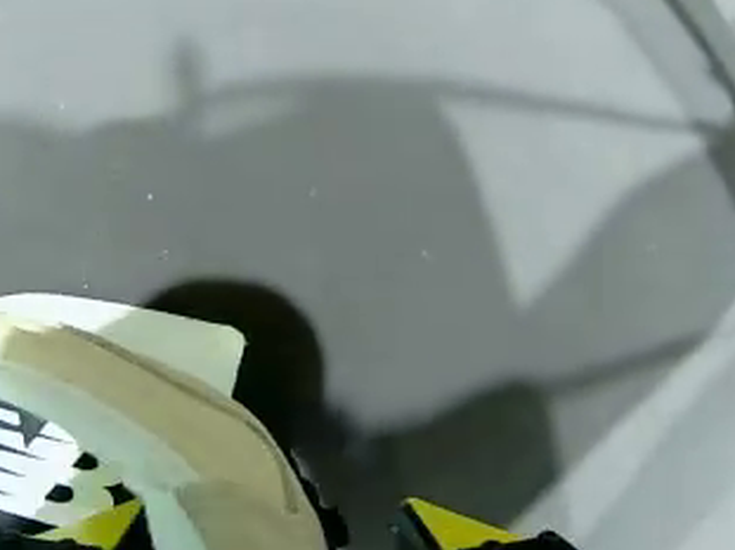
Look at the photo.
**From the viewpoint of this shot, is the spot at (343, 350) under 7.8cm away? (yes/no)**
No

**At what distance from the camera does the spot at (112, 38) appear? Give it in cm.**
The depth is 14.1cm.

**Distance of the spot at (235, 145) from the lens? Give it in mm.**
157mm from the camera.

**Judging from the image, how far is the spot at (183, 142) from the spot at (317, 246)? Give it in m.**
Best guess: 0.056m.

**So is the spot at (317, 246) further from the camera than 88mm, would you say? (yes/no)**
Yes

